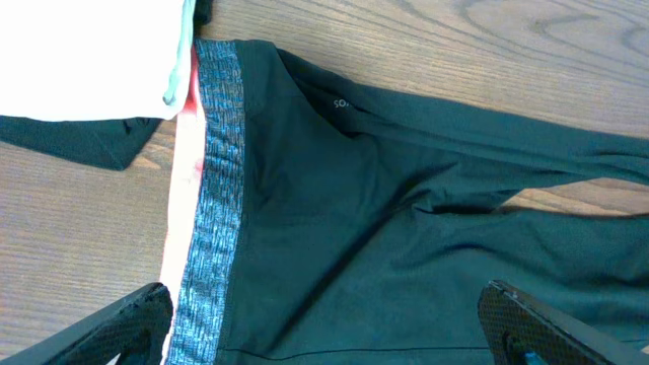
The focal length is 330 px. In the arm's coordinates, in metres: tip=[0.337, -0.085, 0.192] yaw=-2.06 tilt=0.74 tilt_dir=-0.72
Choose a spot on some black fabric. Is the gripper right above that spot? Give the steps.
Black fabric: at (102, 143)
Spot straight below the gripper: (277, 280)
Offset right in the picture ≈ -0.153 m
Offset up in the picture ≈ 0.110 m
Picture right, in the arm's axes = (cos(yaw), sin(yaw)) = (cos(-2.06), sin(-2.06)) = (-0.470, -0.883)
Picture up, in the arm's axes = (-sin(yaw), cos(yaw)) = (0.883, -0.470)
Move = offset right × picture right + offset up × picture up = -0.153 × (-0.470, -0.883) + 0.110 × (0.883, -0.470) = (0.169, 0.083) m
Target = tip + move = (0.337, -0.085) + (0.169, 0.083) = (0.506, -0.002) m
Length of the move = √(0.169² + 0.083²) = 0.188 m
Lined up (within 0.02 m)? 0.188 ≥ 0.02, so no
